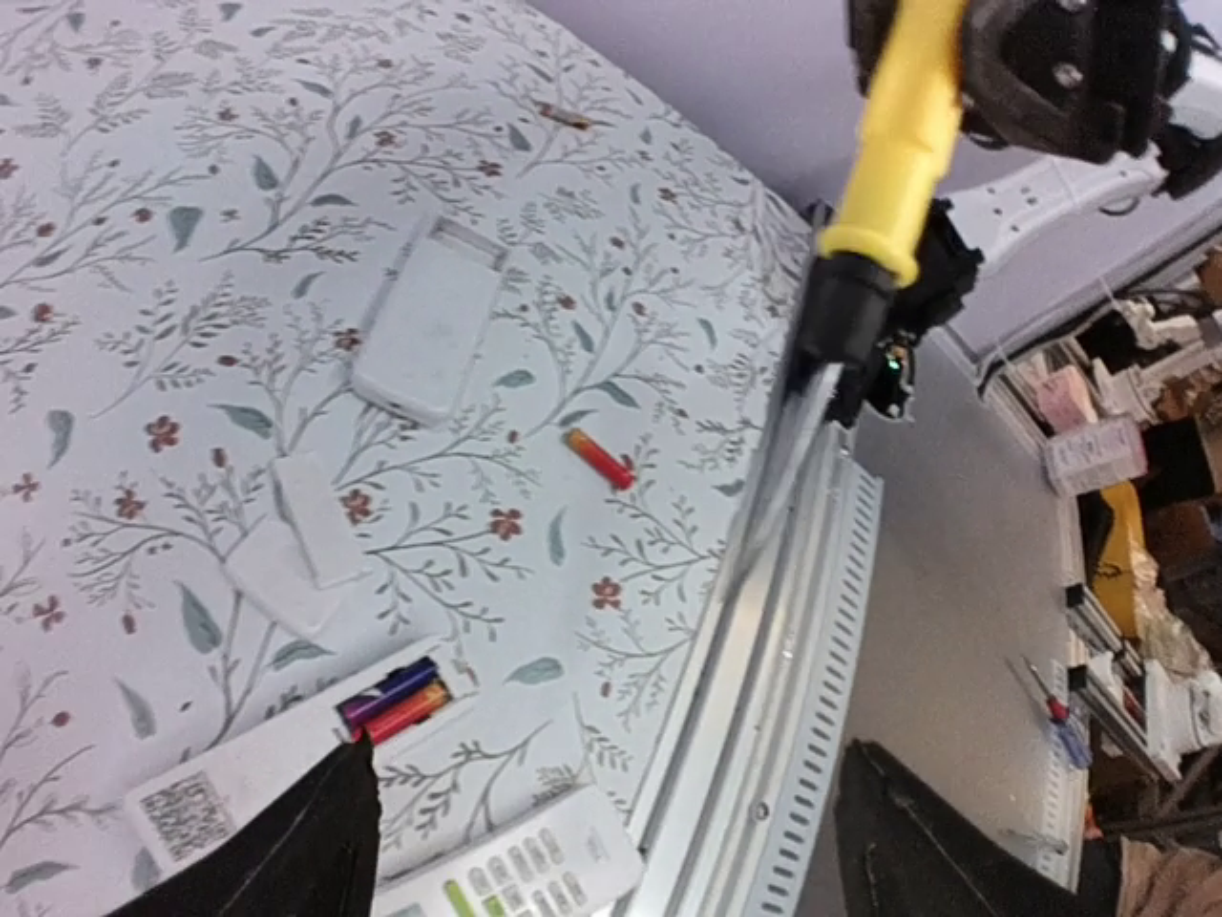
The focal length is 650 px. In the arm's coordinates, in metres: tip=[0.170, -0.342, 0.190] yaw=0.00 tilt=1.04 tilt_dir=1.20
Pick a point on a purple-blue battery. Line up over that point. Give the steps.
Purple-blue battery: at (367, 705)
Where the gripper would land: (371, 763)
Offset right in the image: about -0.007 m
Offset up in the image: about 0.023 m
Image right, in the arm's axes = (cos(yaw), sin(yaw)) = (cos(0.00), sin(0.00)) = (1.000, 0.000)
Image up, in the arm's axes = (-sin(yaw), cos(yaw)) = (0.000, 1.000)
Move = offset right * image right + offset up * image up = -0.007 * (1.000, 0.000) + 0.023 * (0.000, 1.000) = (-0.007, 0.023) m
New position = tip + move = (0.170, -0.342) + (-0.007, 0.023) = (0.163, -0.319) m
Distance to move = sqrt((-0.007)^2 + 0.023^2) = 0.024 m
Lined up already (within 0.02 m)? 0.024 >= 0.02, so no
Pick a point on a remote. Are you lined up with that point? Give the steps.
Remote: at (566, 858)
Where the gripper would land: (371, 763)
Offset right in the image: about 0.082 m
Offset up in the image: about -0.038 m
Image right, in the arm's axes = (cos(yaw), sin(yaw)) = (cos(0.00), sin(0.00)) = (1.000, 0.000)
Image up, in the arm's axes = (-sin(yaw), cos(yaw)) = (0.000, 1.000)
Move = offset right * image right + offset up * image up = 0.082 * (1.000, 0.000) + (-0.038) * (0.000, 1.000) = (0.082, -0.038) m
New position = tip + move = (0.170, -0.342) + (0.082, -0.038) = (0.252, -0.380) m
Distance to move = sqrt(0.082^2 + (-0.038)^2) = 0.090 m
Lined up (within 0.02 m)? 0.090 >= 0.02, so no
